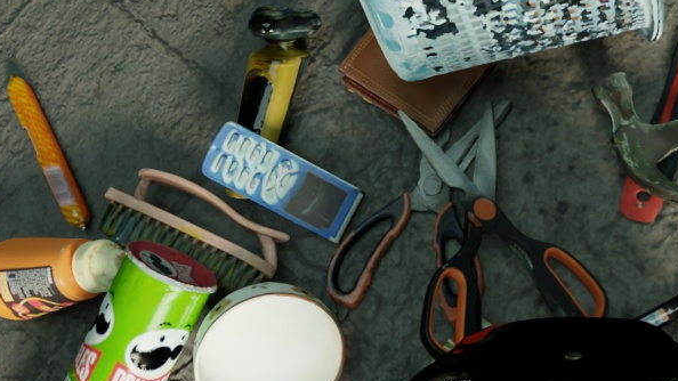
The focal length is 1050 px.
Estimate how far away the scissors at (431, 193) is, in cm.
84.3
